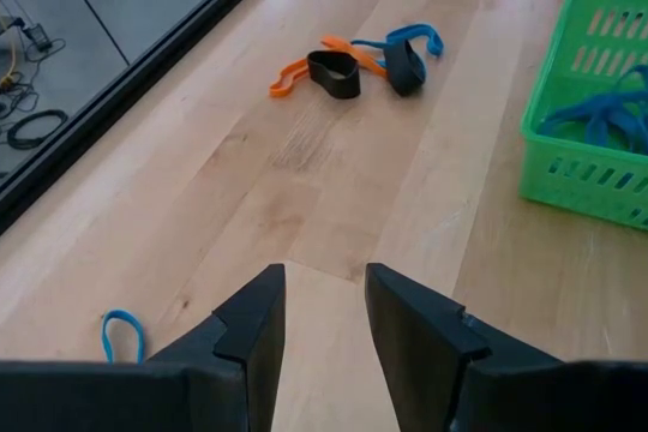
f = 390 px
Right now, the green basket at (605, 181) is 16.4 cm from the gripper tips.
